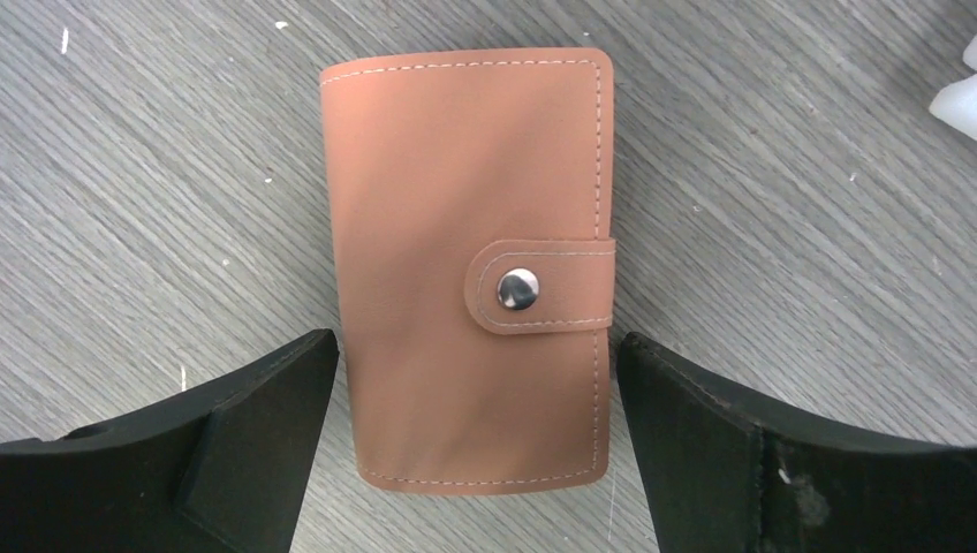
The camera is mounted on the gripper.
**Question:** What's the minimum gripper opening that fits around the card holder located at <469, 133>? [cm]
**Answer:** 6.7 centimeters

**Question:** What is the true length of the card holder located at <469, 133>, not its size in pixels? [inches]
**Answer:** 4.1 inches

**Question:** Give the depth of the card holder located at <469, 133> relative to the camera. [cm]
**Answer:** 11.0 centimeters

